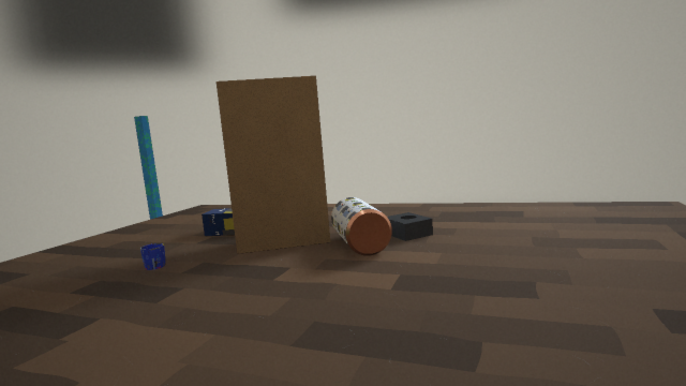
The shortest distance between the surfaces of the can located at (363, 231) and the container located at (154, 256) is 25.4 centimeters.
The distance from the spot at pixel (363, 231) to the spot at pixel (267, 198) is 16.5 centimeters.
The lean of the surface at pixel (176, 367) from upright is 90 degrees.
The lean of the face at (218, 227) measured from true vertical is 0 degrees.
